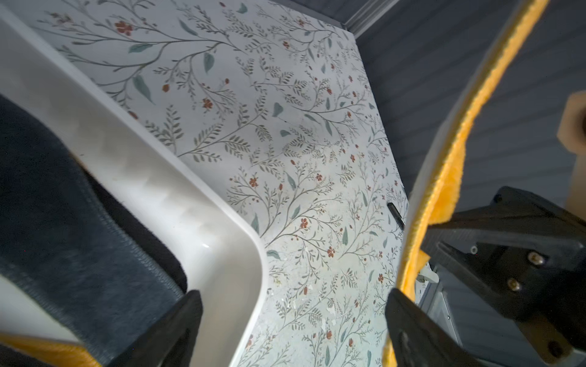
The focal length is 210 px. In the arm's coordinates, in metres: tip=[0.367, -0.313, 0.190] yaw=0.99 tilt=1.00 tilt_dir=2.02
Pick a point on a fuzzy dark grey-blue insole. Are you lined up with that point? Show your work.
Fuzzy dark grey-blue insole: at (78, 238)
Spot straight below the gripper: (194, 278)
Error right in the picture ~ -0.092 m
Error up in the picture ~ 0.031 m
Picture right, in the arm's axes = (cos(yaw), sin(yaw)) = (cos(0.99), sin(0.99)) = (0.549, 0.836)
Picture up, in the arm's axes = (-sin(yaw), cos(yaw)) = (-0.836, 0.549)
Move = error right * picture right + error up * picture up = -0.092 * (0.549, 0.836) + 0.031 * (-0.836, 0.549) = (-0.076, -0.060) m
Goal = tip + move = (0.367, -0.313) + (-0.076, -0.060) = (0.291, -0.373) m
Distance to move = sqrt((-0.076)**2 + (-0.060)**2) = 0.097 m
Lined up (within 0.02 m)? 0.097 >= 0.02, so no
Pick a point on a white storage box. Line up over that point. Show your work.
White storage box: at (222, 222)
Spot straight below the gripper: (194, 278)
Error right in the picture ~ 0.003 m
Error up in the picture ~ 0.049 m
Picture right, in the arm's axes = (cos(yaw), sin(yaw)) = (cos(0.99), sin(0.99)) = (0.549, 0.836)
Picture up, in the arm's axes = (-sin(yaw), cos(yaw)) = (-0.836, 0.549)
Move = error right * picture right + error up * picture up = 0.003 * (0.549, 0.836) + 0.049 * (-0.836, 0.549) = (-0.039, 0.029) m
Goal = tip + move = (0.367, -0.313) + (-0.039, 0.029) = (0.328, -0.284) m
Distance to move = sqrt((-0.039)**2 + 0.029**2) = 0.049 m
Lined up before the move (within 0.02 m)? 0.049 >= 0.02, so no
